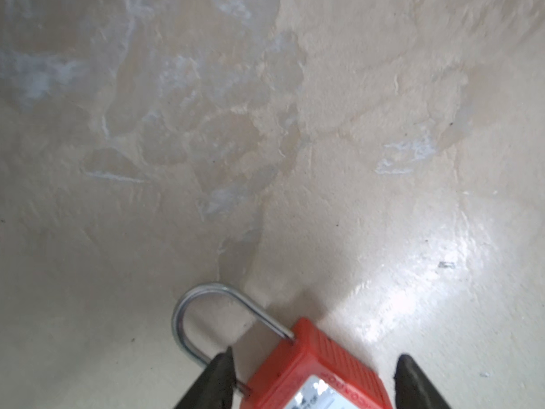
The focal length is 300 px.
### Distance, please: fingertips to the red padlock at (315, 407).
0.020 metres

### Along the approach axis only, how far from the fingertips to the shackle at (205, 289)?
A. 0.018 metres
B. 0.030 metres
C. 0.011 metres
B

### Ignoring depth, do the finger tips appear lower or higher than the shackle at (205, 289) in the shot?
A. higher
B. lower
B

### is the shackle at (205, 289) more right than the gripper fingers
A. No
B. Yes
A

